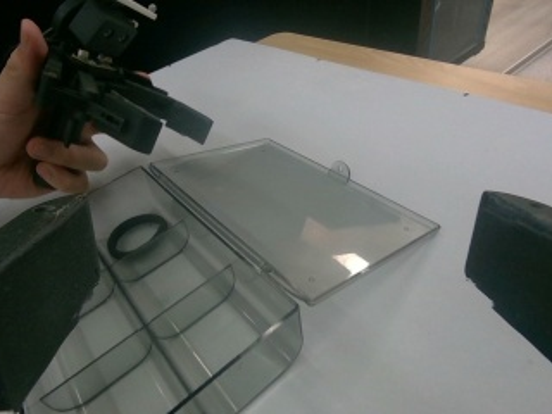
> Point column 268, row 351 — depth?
17 centimetres
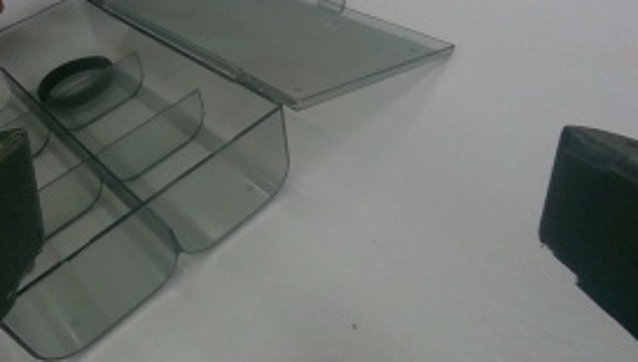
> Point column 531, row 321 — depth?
18 centimetres
